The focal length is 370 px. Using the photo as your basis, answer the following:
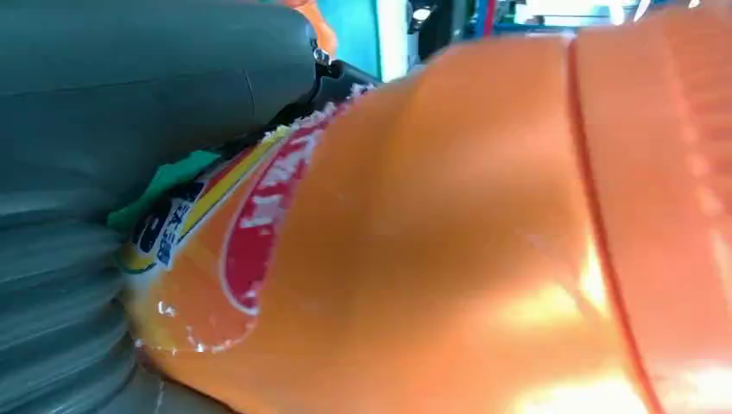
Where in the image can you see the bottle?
(483,241)

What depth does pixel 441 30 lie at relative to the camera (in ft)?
3.173

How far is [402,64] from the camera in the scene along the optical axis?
847 millimetres
